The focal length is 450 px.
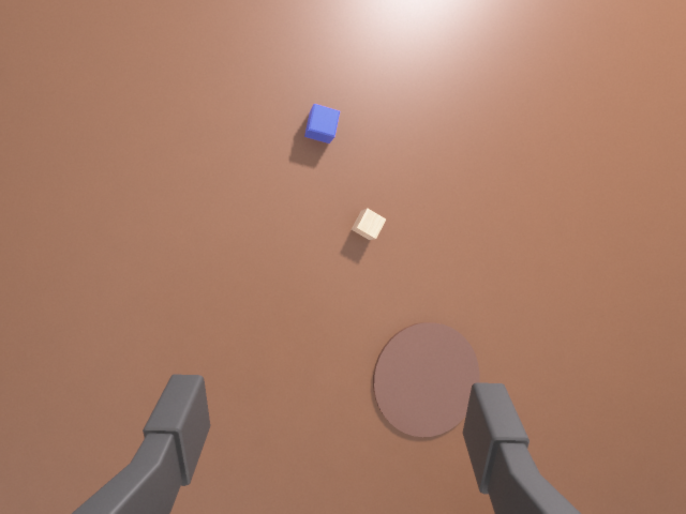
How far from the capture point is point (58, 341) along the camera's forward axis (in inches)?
13.30

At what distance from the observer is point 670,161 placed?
1.579 ft

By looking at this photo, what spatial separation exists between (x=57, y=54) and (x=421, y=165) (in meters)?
0.305

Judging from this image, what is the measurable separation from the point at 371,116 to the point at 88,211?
245 millimetres

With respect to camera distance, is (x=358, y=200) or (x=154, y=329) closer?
(x=154, y=329)

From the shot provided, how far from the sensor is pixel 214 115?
0.368m

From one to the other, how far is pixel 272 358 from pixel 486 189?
251mm

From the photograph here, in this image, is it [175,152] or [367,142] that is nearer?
[175,152]

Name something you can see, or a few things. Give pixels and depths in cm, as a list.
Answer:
- block (369, 224): 37.8 cm
- coaster (424, 379): 40.4 cm

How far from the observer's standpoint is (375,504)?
396 mm

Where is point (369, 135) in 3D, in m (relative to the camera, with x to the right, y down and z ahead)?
(0.023, -0.108, 0.400)

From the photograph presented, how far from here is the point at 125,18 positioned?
35.3 centimetres

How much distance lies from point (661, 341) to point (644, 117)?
237 mm

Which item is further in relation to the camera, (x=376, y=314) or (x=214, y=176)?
(x=376, y=314)

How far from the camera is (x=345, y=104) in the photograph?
1.296ft

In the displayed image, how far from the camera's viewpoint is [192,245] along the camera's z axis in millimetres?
362

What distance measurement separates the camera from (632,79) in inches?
18.54

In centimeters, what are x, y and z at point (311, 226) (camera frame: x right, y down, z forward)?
(-2.7, -2.6, 38.6)
